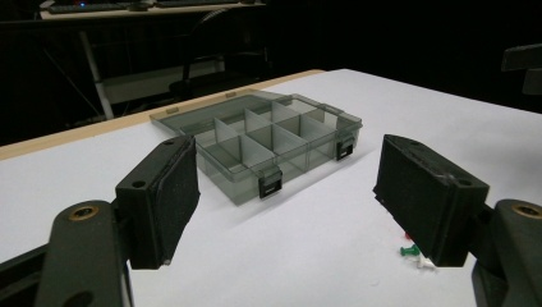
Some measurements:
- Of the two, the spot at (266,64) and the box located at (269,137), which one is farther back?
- The spot at (266,64).
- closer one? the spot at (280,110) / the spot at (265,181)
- The spot at (265,181).
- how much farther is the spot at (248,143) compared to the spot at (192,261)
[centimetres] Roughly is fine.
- Approximately 9 cm.
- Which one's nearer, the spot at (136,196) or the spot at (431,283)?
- The spot at (136,196).
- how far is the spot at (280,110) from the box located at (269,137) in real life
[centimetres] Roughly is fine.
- Approximately 7 cm.
